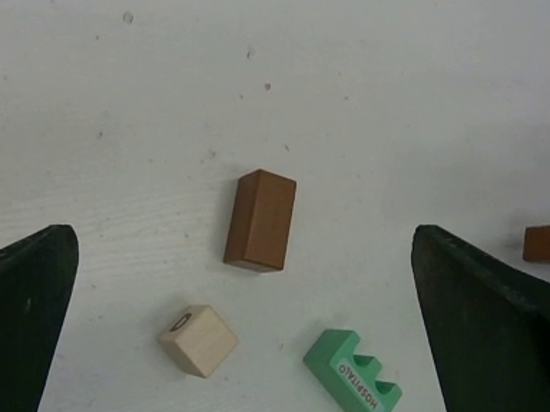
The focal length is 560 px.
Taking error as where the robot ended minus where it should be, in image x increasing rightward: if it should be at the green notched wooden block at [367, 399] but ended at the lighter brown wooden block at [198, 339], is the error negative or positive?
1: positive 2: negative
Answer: 2: negative
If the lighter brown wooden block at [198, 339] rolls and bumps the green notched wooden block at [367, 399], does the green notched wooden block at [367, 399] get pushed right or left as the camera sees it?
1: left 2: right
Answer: 2: right
